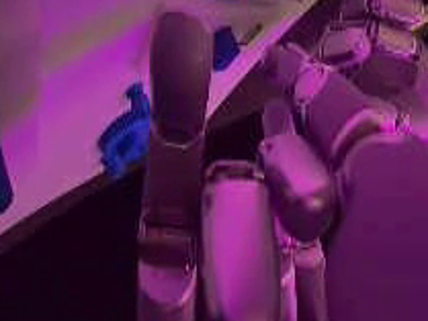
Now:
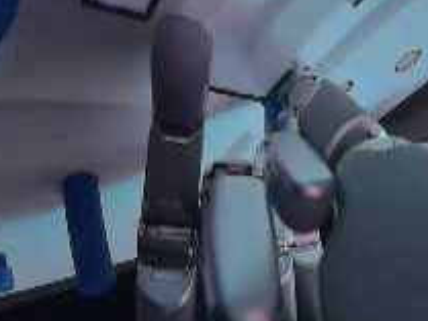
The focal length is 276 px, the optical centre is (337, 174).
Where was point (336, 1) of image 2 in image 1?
out of view
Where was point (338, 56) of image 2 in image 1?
out of view
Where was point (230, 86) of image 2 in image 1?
out of view
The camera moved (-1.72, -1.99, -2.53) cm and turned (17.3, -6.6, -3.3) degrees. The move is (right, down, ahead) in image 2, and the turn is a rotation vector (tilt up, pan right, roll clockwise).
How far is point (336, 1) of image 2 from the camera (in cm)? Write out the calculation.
In image 1: out of view, so can't triangulate
Depth ≈ 8.8 cm
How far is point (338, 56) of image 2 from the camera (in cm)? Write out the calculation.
In image 1: out of view, so can't triangulate
Depth ≈ 15.0 cm
